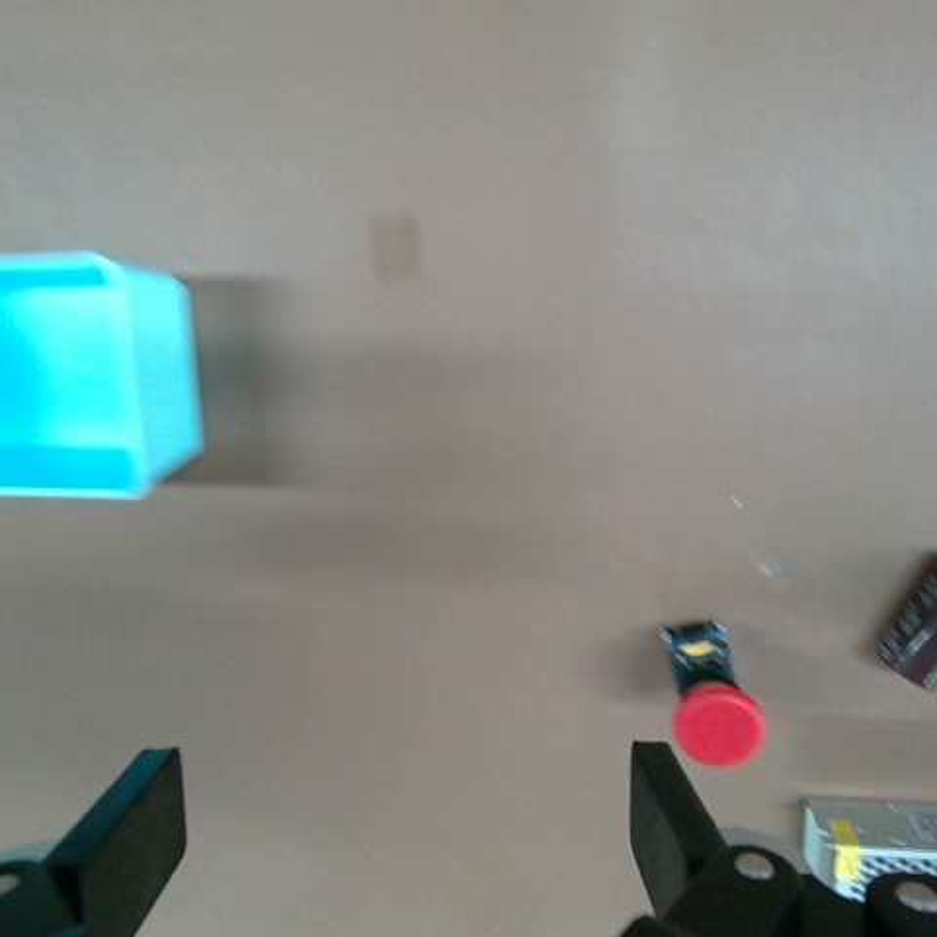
Estimate the distance between the camera and the blue bin seen at (34, 375).
(a) 436.9 centimetres
(b) 91.8 centimetres
(c) 200.2 centimetres
(d) 42.1 centimetres
=> d
Quick one: depth of the red button seen at (719, 721)?
(a) 16.7 centimetres
(b) 32.5 centimetres
=> b
How far is the red button seen at (719, 721) away from the blue bin seen at (34, 375)?
(a) 23.5 centimetres
(b) 39.7 centimetres
(c) 67.2 centimetres
(d) 13.9 centimetres
=> b
How wide should I open the fingers to get around the red button seen at (719, 721)?
(a) 5.4 centimetres
(b) 3.8 centimetres
=> b
